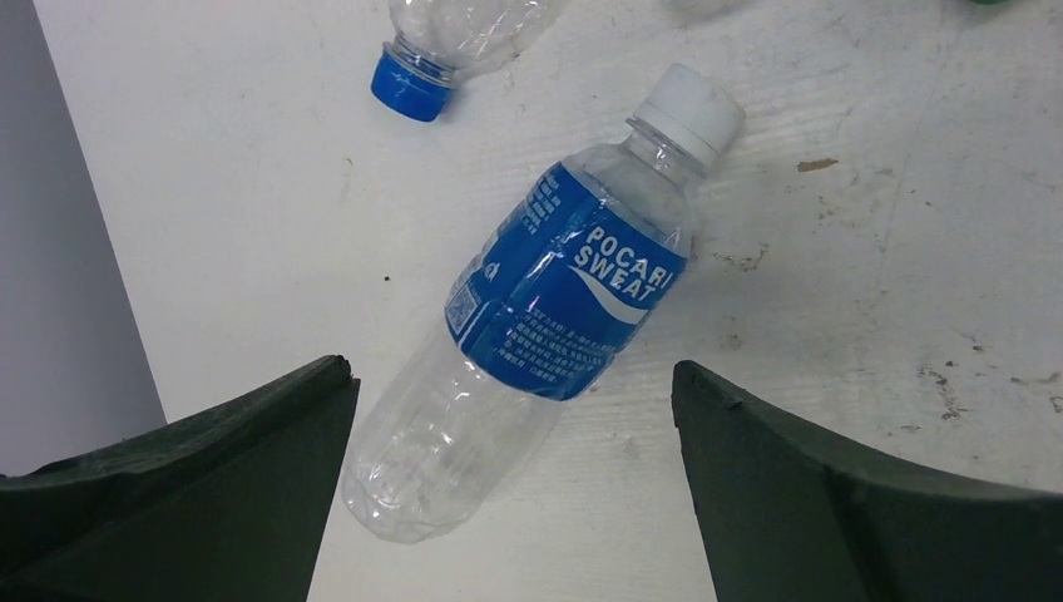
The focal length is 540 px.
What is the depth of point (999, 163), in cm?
17.3
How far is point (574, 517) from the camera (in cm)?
25.8
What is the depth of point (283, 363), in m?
0.306
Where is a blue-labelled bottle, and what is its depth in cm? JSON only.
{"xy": [565, 281], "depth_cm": 17.1}
